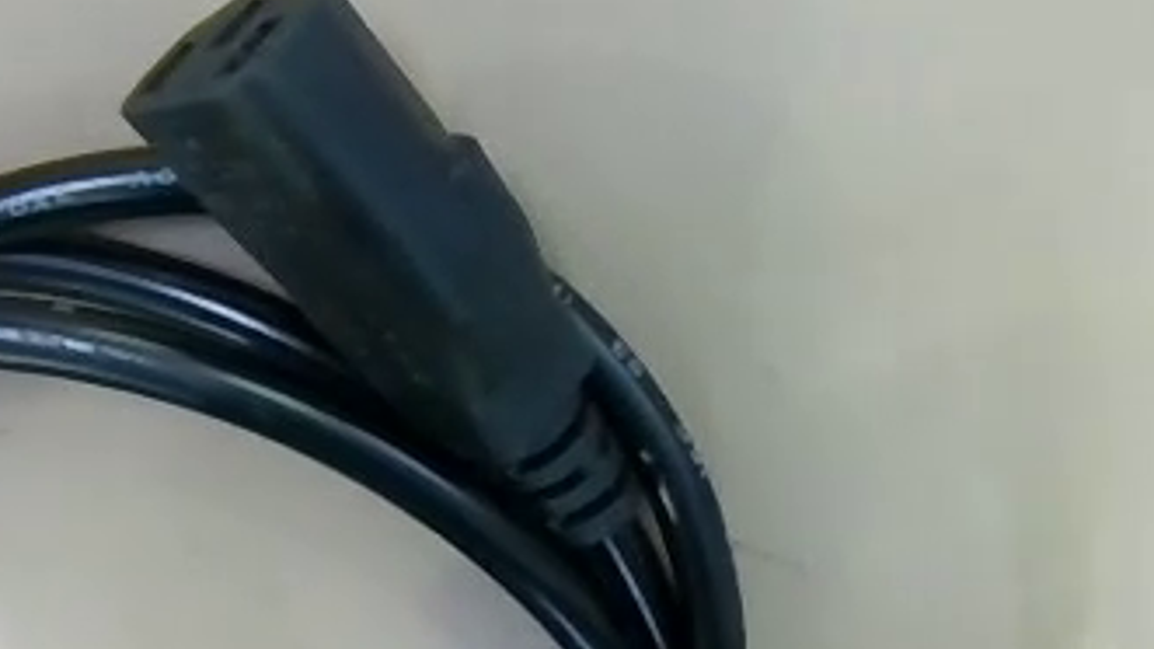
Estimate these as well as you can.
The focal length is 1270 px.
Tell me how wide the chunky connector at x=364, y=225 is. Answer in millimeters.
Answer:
20 mm.
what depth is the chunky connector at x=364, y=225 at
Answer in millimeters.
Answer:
94 mm.
